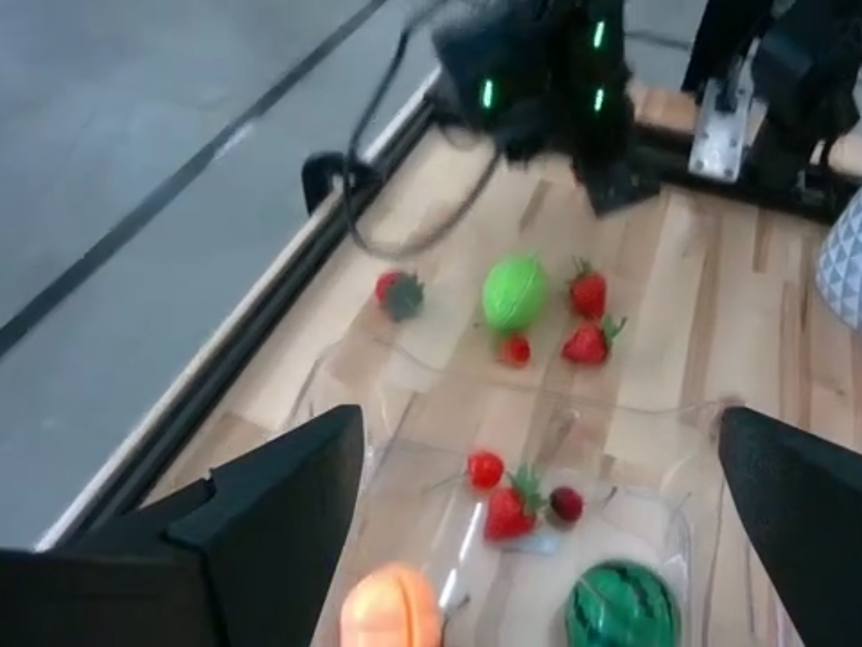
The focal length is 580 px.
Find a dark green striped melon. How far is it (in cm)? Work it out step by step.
Pixel: (624, 613)
Endpoints: (566, 603), (676, 603)
Apparent span = 676 − 566 = 110 px
Physical span ≈ 5.7 cm
Depth = focal length × physical span / apparent span = 580 × 5.7 / 110 = 30.1 cm
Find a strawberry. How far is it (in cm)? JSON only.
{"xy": [588, 344], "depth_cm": 44.6}
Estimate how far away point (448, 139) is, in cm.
63.6
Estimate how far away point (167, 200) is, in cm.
181.1
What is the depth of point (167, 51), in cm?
236.1
